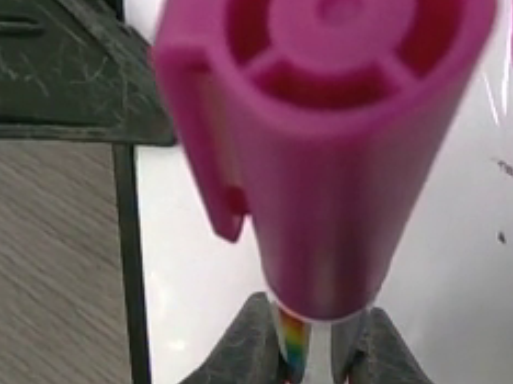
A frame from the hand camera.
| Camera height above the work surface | 25 cm |
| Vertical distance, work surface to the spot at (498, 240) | 9 cm |
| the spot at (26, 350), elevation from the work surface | 0 cm |
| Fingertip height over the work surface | 11 cm |
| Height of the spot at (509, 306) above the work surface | 8 cm |
